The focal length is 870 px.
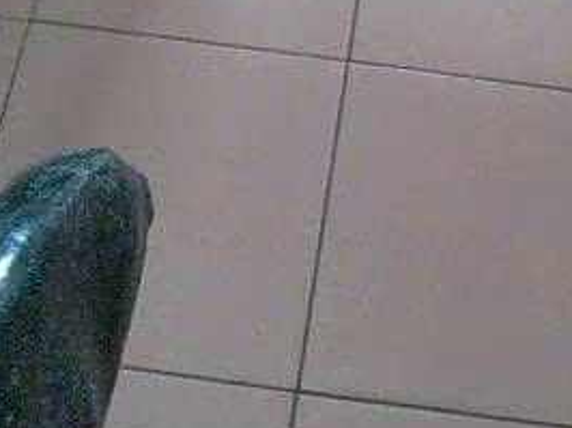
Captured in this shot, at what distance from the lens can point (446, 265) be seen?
29.52 inches

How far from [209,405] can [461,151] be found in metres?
0.313

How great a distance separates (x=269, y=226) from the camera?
2.553 ft

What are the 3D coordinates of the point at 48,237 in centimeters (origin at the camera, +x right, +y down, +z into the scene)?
(-2.0, 0.2, 7.8)

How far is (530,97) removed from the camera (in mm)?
802

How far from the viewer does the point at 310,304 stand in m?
0.751

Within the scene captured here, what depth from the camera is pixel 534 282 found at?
742mm

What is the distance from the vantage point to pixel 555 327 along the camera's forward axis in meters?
0.729

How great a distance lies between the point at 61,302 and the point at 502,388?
0.680 meters

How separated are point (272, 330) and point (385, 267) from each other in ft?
0.363

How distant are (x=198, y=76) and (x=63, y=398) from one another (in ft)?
2.510

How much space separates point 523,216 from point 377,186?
0.133 metres

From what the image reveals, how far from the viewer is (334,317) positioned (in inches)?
29.29

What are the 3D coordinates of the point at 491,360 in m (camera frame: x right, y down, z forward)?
(0.172, 0.122, 0.722)

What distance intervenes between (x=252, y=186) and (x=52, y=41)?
9.55 inches

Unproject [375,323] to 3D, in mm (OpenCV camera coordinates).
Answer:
(76, 92, 737)

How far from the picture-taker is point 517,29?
2.702 feet

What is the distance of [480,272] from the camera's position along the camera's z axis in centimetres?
74.6
